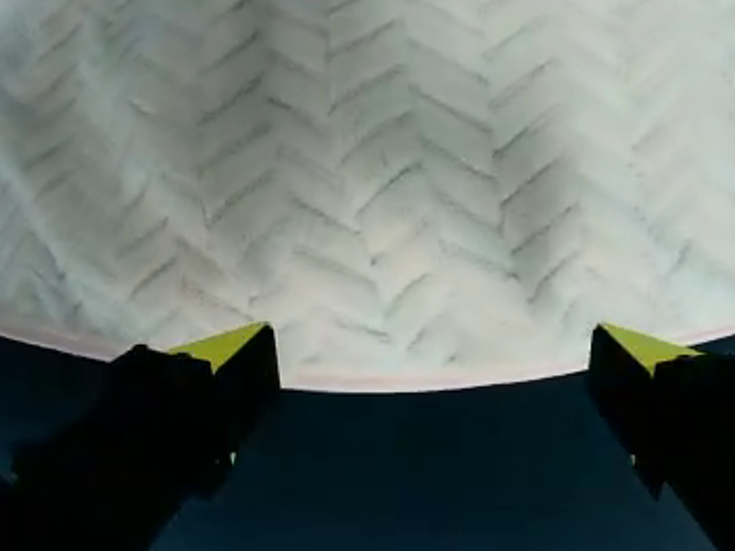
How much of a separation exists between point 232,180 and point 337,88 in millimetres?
47

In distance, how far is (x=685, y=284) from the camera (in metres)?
0.134

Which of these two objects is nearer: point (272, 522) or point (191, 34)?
point (191, 34)

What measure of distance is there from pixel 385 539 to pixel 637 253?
16.0 cm

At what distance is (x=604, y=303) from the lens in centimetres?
13.8

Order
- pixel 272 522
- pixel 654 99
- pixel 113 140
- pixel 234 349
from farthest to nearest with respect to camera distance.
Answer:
pixel 272 522
pixel 113 140
pixel 654 99
pixel 234 349

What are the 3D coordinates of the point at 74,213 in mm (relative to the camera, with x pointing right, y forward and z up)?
(-127, 157, 18)

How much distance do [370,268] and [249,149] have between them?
0.187 feet

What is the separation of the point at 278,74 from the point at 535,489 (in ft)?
0.619

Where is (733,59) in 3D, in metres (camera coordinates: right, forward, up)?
(0.144, 0.113, 0.079)

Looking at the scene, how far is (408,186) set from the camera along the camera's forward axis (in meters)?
0.137

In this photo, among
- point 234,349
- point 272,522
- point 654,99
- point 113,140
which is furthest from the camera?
point 272,522

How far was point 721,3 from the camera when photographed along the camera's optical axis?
107 millimetres

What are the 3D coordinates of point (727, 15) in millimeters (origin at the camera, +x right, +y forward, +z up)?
(143, 108, 98)

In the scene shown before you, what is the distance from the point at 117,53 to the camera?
0.468 feet

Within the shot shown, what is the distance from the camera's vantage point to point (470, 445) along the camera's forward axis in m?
0.158

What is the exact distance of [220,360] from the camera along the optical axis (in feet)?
0.288

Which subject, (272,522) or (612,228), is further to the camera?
(272,522)

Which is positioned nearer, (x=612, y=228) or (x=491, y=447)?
(x=612, y=228)

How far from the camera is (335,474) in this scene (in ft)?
0.552

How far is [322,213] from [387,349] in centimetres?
5.0

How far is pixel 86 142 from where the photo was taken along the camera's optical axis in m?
0.151

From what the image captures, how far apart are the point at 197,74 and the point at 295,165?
0.172ft
